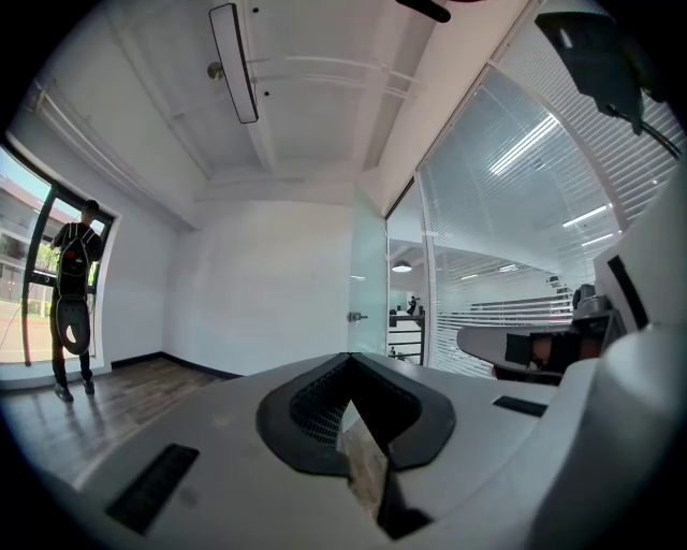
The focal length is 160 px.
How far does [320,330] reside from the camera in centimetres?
189.6

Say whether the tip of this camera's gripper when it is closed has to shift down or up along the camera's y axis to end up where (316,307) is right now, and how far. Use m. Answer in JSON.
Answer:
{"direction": "down", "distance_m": 0.335}

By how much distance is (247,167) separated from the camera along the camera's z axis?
7.256 ft

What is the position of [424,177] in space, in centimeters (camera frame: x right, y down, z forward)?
(67.5, -83.7, 118.3)

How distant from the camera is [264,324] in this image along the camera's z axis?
1.818 metres

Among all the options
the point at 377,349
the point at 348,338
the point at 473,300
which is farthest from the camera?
the point at 377,349

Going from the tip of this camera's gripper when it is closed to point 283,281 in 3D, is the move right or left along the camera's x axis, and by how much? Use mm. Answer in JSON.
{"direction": "left", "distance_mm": 764}

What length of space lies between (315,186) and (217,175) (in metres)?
1.807

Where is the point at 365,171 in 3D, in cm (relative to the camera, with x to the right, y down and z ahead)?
(34.2, -177.5, 247.0)

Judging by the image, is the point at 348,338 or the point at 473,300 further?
the point at 348,338

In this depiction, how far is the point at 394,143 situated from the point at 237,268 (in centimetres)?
261.2

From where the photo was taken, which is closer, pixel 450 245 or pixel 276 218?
pixel 450 245

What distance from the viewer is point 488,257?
631mm

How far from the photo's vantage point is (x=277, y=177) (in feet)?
7.341

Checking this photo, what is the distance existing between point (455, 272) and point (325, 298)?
145.3 cm

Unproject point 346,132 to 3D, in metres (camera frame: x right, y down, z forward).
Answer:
(0.012, -2.032, 1.864)

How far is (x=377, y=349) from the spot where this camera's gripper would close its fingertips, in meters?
1.725

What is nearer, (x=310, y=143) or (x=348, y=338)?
(x=348, y=338)

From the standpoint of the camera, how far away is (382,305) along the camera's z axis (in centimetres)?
181.6

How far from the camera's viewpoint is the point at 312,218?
6.904 ft

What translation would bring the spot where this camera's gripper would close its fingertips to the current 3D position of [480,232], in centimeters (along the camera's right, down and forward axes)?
(68.5, -27.6, 56.9)

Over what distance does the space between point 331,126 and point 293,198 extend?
45.43 inches

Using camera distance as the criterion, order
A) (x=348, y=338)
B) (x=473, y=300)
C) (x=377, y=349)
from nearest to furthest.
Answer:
(x=473, y=300)
(x=348, y=338)
(x=377, y=349)

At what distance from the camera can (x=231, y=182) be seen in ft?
7.013

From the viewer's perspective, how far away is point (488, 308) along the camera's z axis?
0.612m

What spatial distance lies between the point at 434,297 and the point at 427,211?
0.671 m

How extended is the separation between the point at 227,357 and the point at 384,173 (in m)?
3.332
